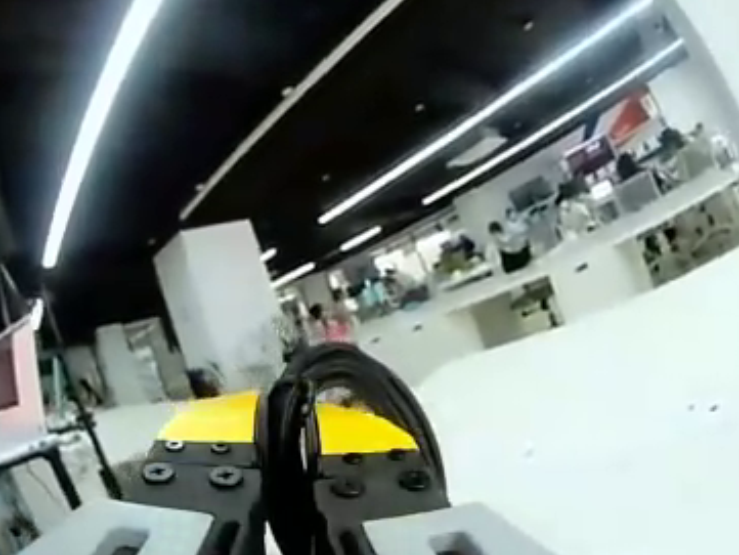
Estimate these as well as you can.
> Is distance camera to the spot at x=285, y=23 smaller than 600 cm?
yes
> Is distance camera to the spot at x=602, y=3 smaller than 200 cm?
no
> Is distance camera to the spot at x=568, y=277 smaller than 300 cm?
yes
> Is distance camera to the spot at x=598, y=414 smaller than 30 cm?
no
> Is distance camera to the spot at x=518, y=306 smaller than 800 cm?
yes
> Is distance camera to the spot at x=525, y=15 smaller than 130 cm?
no
